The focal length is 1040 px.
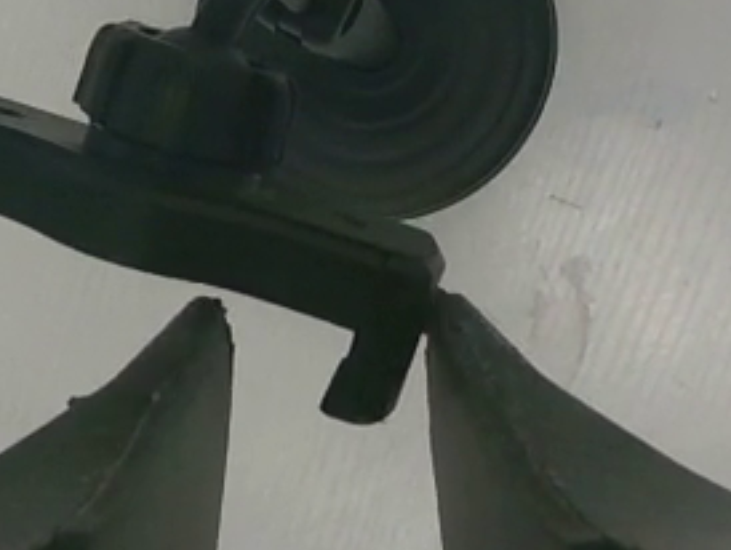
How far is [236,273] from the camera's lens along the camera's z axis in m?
0.128

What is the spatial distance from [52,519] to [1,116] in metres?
0.074

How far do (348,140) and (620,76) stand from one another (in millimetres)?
88

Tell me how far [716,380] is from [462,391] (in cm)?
25.0

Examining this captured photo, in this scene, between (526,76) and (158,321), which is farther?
(158,321)

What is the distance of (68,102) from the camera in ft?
1.107

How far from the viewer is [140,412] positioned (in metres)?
0.099

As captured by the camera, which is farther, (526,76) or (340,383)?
(526,76)

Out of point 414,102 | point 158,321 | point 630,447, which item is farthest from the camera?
point 158,321

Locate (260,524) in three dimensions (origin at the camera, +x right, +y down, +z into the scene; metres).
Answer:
(-0.036, 0.083, 0.354)

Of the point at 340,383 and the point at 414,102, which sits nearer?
the point at 340,383

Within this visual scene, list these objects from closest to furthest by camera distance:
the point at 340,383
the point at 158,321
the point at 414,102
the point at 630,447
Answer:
the point at 630,447
the point at 340,383
the point at 414,102
the point at 158,321

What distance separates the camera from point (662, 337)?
0.334 metres

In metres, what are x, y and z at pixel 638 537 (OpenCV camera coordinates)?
(0.017, 0.016, 0.067)

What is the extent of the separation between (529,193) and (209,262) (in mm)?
217

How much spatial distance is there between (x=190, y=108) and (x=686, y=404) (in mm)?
250

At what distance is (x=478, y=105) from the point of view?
31.4 cm

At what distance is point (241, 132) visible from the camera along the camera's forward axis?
13.1 cm

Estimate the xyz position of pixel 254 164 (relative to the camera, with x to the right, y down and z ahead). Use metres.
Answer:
(-0.014, -0.015, 0.134)

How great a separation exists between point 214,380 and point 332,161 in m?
0.191

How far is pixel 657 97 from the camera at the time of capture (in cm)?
32.3

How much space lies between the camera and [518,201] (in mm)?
331

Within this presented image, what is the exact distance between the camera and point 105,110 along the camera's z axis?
0.426 ft
